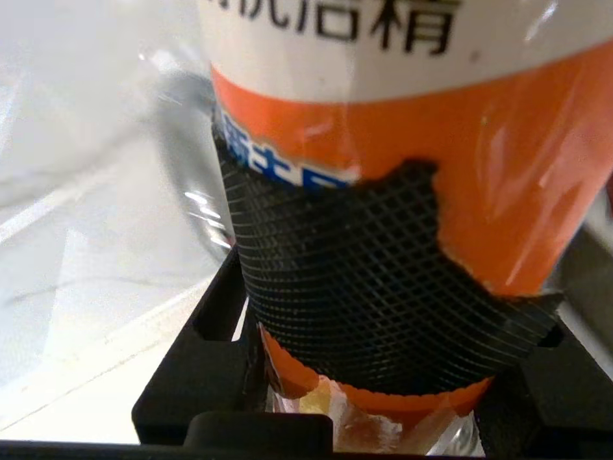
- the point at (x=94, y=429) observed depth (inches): 23
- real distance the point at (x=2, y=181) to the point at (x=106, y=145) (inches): 4
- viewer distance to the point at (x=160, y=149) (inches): 17
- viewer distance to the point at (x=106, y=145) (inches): 16
